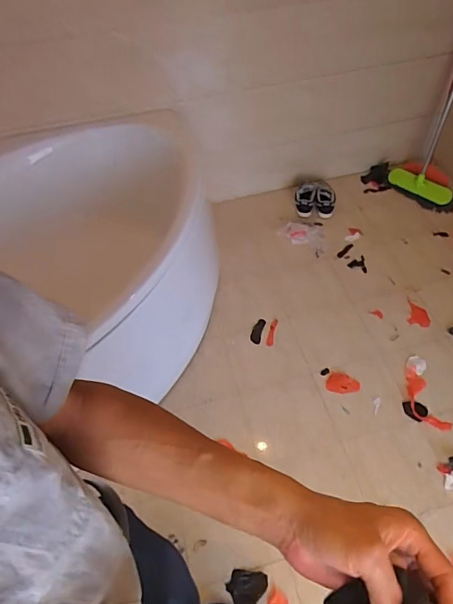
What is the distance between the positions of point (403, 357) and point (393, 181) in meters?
1.075

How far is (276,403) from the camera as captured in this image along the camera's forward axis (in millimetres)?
1620

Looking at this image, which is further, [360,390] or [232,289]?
[232,289]

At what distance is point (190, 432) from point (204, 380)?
1.312 meters

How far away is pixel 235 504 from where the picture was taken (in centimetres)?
34.4

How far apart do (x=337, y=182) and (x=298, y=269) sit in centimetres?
70.2

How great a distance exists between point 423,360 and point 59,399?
1.549 metres

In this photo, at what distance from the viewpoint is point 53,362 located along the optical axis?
377mm

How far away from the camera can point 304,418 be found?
5.171ft

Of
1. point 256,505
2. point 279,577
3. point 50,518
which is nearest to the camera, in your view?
point 50,518

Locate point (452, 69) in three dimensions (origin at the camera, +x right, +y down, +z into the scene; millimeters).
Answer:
(1093, -1113, 2082)

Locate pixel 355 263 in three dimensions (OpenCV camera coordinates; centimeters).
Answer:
(60.1, -17.8, 197.9)

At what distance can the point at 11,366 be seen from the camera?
0.317 m

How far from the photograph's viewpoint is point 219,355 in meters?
1.751

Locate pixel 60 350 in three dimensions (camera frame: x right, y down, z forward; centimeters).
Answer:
(-14.3, 4.3, 38.6)

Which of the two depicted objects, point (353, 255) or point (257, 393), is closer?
point (257, 393)

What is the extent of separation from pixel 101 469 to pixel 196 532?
43.13 inches

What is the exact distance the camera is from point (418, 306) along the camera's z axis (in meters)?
1.771

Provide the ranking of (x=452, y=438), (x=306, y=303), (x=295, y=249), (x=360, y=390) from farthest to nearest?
(x=295, y=249) → (x=306, y=303) → (x=360, y=390) → (x=452, y=438)

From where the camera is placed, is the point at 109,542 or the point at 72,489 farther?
the point at 109,542

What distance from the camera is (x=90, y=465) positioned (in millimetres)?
402

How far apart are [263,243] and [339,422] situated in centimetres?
92.3

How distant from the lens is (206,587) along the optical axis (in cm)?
124.1
